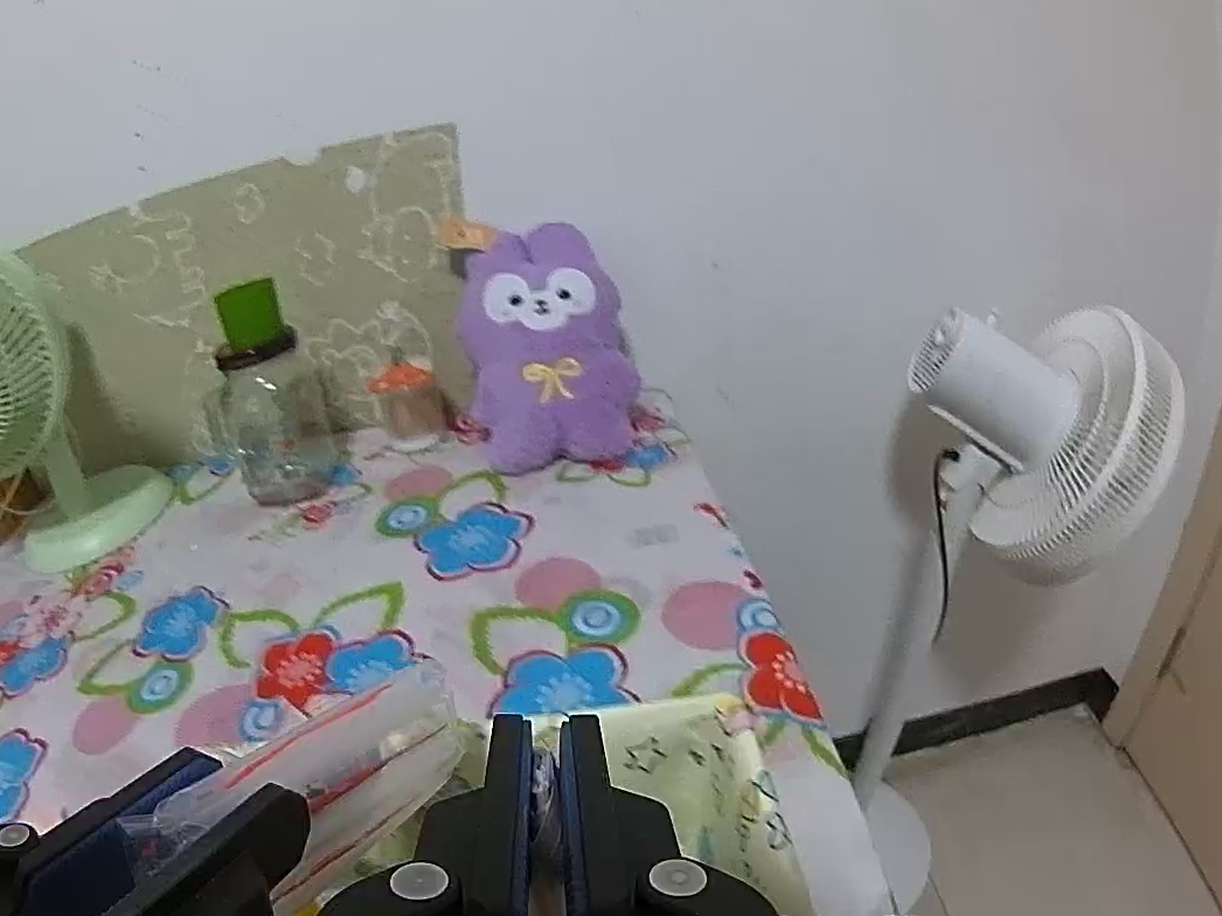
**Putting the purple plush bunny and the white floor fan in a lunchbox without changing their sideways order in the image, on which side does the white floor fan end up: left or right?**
Right

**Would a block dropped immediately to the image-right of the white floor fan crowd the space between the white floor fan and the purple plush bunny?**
No

